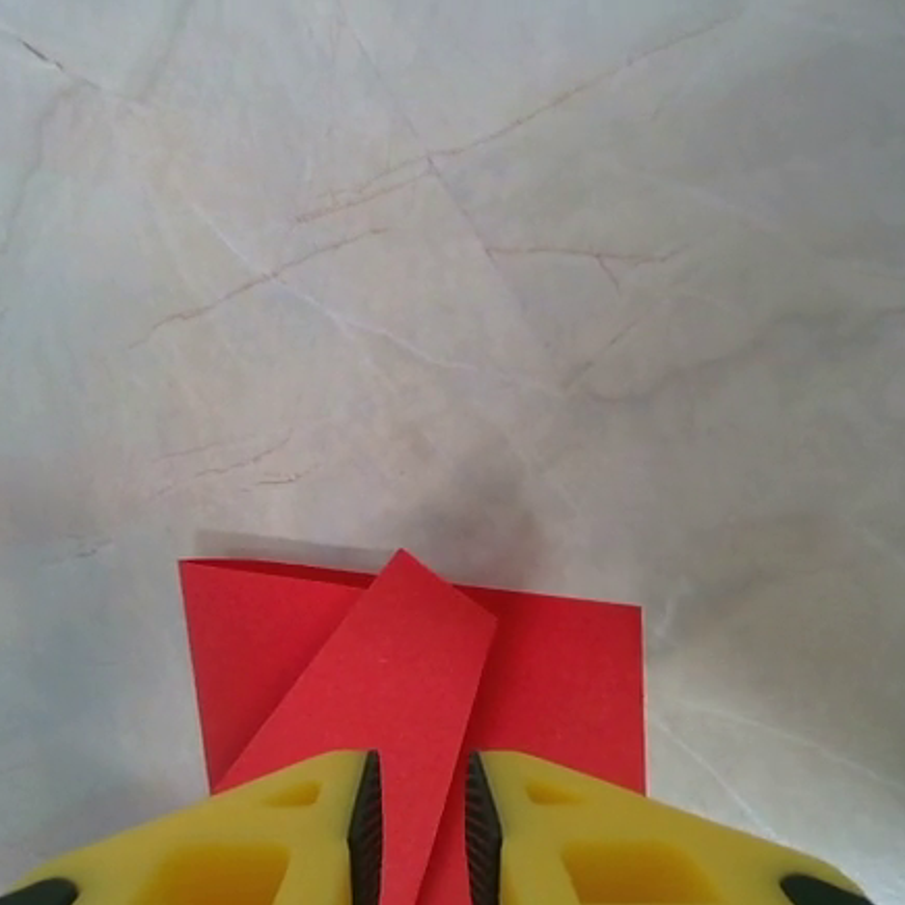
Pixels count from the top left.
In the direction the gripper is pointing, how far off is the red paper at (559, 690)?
~2.6 cm.
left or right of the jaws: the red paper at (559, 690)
Right.
